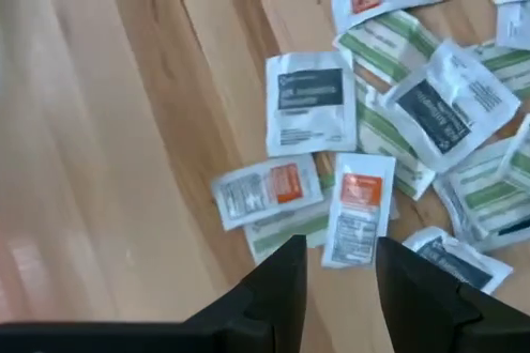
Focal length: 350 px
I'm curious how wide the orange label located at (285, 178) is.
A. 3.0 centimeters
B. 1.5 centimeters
B. 1.5 centimeters
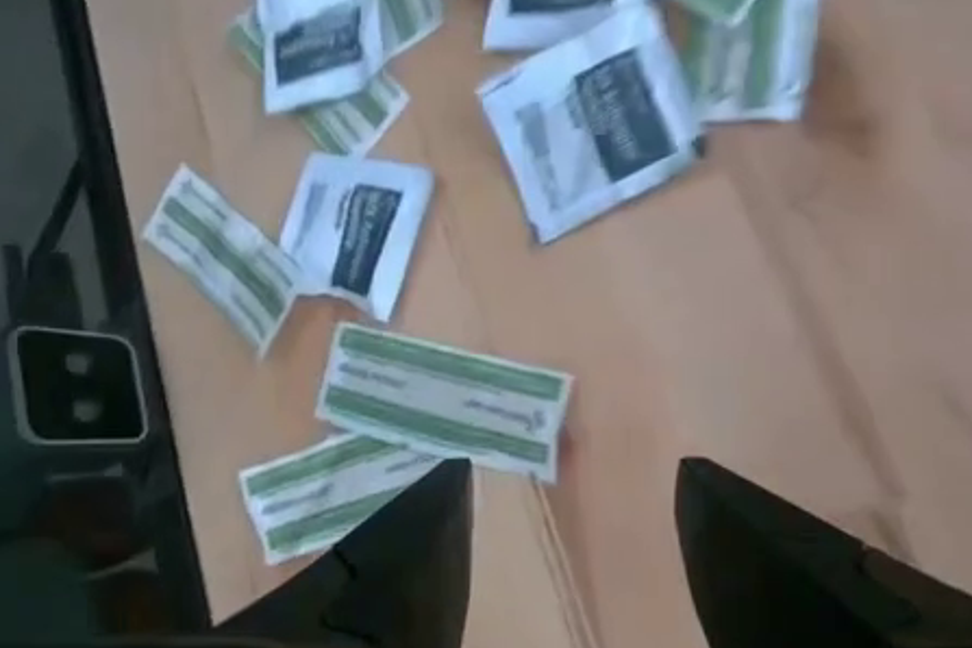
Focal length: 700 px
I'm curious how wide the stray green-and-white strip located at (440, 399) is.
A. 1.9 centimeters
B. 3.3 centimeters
B. 3.3 centimeters
